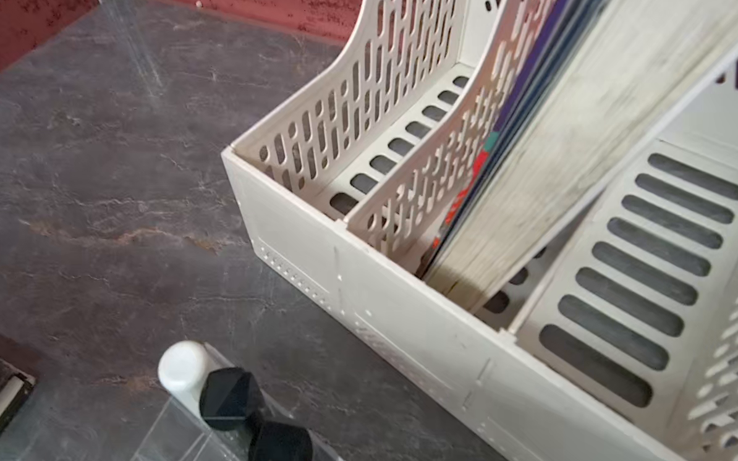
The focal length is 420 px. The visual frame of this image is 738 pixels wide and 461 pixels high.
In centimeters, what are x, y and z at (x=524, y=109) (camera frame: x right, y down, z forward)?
(4.7, -3.5, 13.9)

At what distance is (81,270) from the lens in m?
0.276

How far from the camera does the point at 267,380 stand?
23.3cm

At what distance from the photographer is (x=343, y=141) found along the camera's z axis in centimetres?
30.7

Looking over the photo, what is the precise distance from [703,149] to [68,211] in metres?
0.474

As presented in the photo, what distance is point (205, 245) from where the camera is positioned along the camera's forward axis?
29.0cm

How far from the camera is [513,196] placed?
0.548 ft

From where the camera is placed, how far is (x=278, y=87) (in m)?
0.400

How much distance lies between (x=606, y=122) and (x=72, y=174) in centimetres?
38.2

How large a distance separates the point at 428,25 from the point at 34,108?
15.16 inches

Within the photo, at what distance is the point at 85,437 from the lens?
0.211 metres

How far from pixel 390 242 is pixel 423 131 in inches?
5.45

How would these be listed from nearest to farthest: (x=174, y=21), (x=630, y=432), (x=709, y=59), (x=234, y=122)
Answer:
(x=709, y=59), (x=630, y=432), (x=234, y=122), (x=174, y=21)

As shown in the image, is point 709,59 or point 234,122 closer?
point 709,59

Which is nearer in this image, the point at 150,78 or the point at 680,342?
the point at 680,342

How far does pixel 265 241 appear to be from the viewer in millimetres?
257

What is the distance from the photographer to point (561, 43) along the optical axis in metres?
0.120

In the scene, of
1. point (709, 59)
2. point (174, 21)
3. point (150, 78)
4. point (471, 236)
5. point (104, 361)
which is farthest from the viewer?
point (174, 21)

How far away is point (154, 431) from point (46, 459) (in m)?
0.061

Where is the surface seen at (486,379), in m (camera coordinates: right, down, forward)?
(0.048, 0.058, 0.177)

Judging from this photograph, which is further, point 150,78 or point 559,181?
point 150,78

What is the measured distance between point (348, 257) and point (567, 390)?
0.096m

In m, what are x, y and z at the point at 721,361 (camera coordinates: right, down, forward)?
(0.163, 0.058, 0.214)
